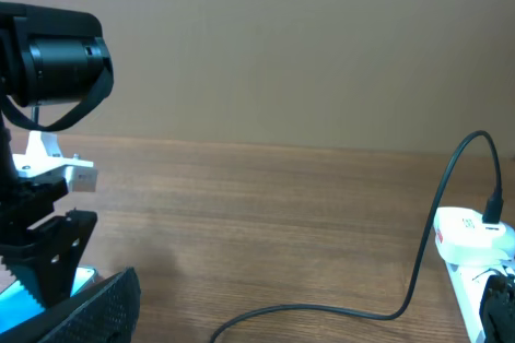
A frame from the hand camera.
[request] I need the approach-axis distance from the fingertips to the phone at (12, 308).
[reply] 14.9 cm
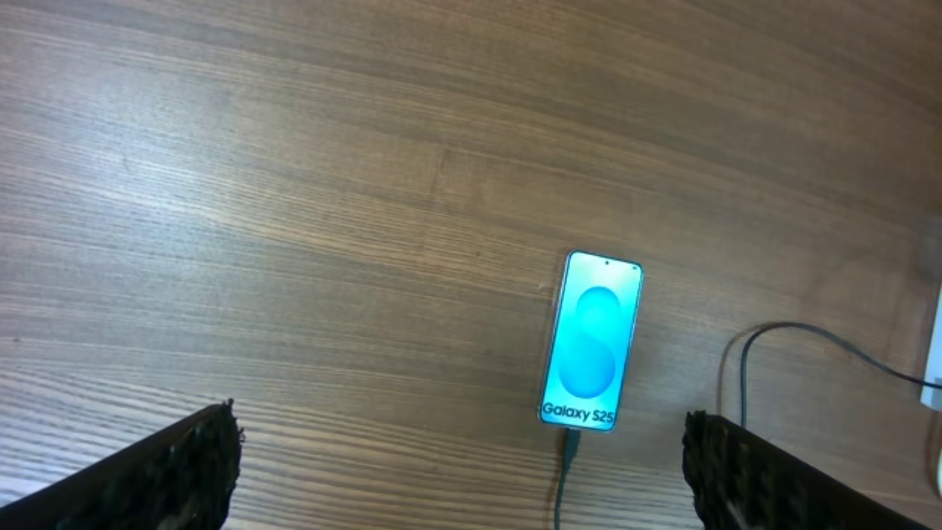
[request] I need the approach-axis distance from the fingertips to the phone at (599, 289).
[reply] 28.2 cm
